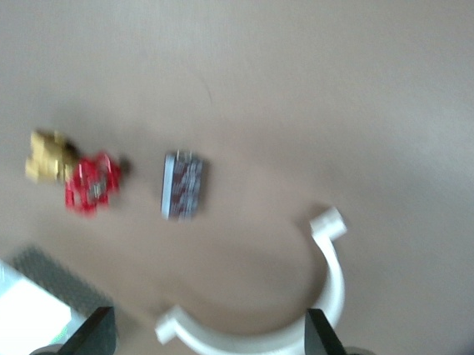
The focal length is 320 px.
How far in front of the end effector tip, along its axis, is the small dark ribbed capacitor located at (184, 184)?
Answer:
About 10.1 cm along the axis.
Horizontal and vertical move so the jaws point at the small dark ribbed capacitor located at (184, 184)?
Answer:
Roughly 2.6 cm to the left and 6.9 cm up.
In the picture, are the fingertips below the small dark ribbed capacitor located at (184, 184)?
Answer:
Yes.
